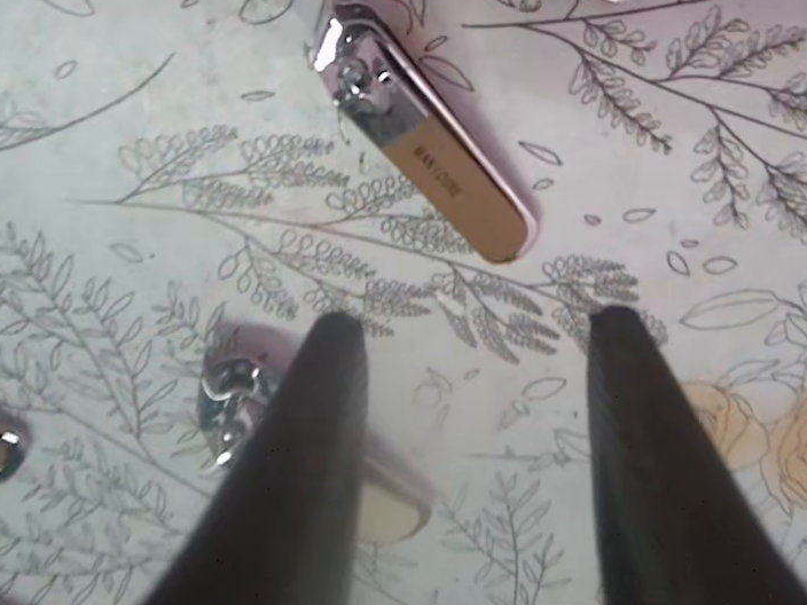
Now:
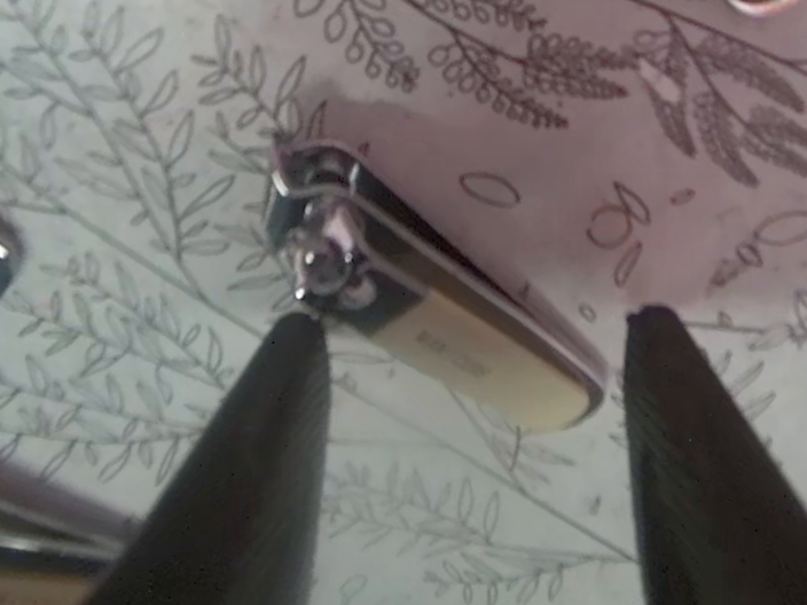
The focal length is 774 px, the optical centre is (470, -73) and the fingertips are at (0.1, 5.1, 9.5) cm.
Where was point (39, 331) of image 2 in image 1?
[37, 495]
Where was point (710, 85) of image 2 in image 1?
[481, 303]
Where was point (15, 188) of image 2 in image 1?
[29, 397]
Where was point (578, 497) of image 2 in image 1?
[421, 591]
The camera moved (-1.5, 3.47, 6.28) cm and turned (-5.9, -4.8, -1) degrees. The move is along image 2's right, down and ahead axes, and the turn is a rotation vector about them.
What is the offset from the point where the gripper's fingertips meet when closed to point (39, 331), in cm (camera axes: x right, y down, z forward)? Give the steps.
Match in image 1: (37, 495)
Lens distortion: small
Corrected for the turn = (37, 495) rotated by (5.9, 4.8, 1) degrees = (135, 355)
Parallax in x = 135 - 39 = 96 px
Pixels from centre = 135 - 470 = -335 px
Depth = (focal length * move right - pixels from centre * move ahead) / parallax = (774 * (-1.5) - (-335) * 6.28) / 96 = (-1161 - (-2103.8)) / 96 = 942.8 / 96 = 9.8 cm
Right of the camera ~ -5.5 cm
Down from the camera ~ 4.8 cm
From the fingertips = (right, down, depth) - fingertips = (-5.5, 4.8, 9.8) - (0.1, 5.1, 9.5) = (-5.6, -0.3, 0.3) cm
Between the fingers? no
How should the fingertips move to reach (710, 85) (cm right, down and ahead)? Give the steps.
Match in image 1: (481, 303)
Lens distortion: small
Corrected for the turn = (481, 303) rotated by (5.9, 4.8, 1) degrees = (539, 211)
Parallax in x = 539 - 710 = -171 px
Pixels from centre = 539 - 470 = 69 px
Depth = (focal length * move right - pixels from centre * move ahead) / parallax = (774 * (-1.5) - 69 * 6.28) / (-171) = (-1161 - 433.32) / (-171) = -1594.32 / (-171) = 9.3 cm
Right of the camera = (x - centre x) * depth / focal length = (710 - 470) * 9.3 / 774 = 2.9 cm
Down from the camera = (y - centre y) * depth / focal length = (85 - (-73)) * 9.3 / 774 = 1.9 cm
From the fingertips = (right, down, depth) - fingertips = (2.9, 1.9, 9.3) - (0.1, 5.1, 9.5) = (2.8, -3.2, -0.2) cm
Between the fingers? no
